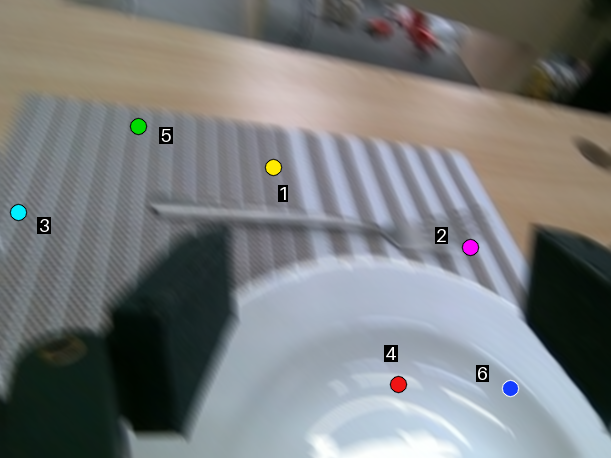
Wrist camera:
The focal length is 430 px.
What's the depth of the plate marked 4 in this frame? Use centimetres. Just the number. 18.2
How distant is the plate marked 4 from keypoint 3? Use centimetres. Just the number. 18.9
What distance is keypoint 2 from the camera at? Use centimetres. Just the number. 27.0
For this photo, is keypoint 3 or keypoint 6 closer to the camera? keypoint 6
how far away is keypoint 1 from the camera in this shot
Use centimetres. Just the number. 27.0
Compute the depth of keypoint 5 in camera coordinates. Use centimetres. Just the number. 26.3
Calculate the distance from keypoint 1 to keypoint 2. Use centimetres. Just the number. 13.8
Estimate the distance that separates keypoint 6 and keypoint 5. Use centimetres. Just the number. 24.5
